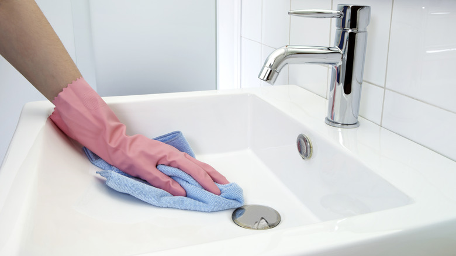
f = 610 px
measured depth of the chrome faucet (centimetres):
79.6
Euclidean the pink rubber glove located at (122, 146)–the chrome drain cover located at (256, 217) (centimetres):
20.5
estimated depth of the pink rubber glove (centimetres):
82.2
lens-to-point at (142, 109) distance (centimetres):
96.3
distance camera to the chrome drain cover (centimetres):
81.3
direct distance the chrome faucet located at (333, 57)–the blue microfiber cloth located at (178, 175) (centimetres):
26.0
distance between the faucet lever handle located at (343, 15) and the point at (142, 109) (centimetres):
35.7
